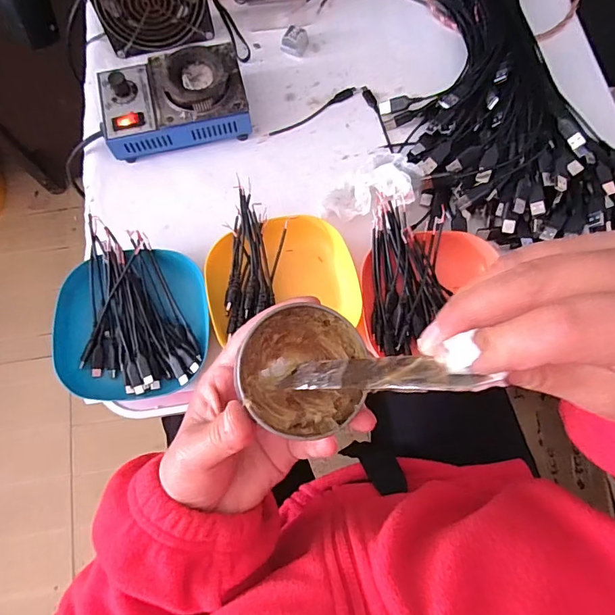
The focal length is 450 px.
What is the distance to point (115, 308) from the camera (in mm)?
424

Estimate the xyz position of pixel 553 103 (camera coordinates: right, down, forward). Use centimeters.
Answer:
(25.2, -21.0, 46.0)

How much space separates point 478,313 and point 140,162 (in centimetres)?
44.0

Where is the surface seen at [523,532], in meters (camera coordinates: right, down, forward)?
(0.120, 0.126, 0.250)

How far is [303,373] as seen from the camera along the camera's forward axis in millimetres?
216

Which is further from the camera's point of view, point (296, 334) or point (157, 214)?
point (157, 214)

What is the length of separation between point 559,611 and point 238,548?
168mm

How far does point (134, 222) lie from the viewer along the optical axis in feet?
1.548

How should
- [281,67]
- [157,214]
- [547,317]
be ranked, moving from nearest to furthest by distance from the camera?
[547,317] < [157,214] < [281,67]

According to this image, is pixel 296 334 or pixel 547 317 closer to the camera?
pixel 547 317

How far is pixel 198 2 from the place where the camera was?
1.654ft

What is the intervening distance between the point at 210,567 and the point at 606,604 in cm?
20.1

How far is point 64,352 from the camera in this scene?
412 millimetres

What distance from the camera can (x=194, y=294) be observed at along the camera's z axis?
1.412 ft

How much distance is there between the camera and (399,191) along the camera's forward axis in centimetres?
42.4

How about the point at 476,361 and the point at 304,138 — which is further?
the point at 304,138

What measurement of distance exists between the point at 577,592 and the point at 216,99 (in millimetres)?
484

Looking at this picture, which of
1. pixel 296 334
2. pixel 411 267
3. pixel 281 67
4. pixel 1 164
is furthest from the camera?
pixel 1 164

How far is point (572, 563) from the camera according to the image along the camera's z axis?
22.5cm

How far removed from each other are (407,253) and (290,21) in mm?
339

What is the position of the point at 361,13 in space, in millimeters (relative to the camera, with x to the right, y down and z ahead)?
(67, -359, 548)

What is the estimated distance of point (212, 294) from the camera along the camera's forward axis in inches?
16.47
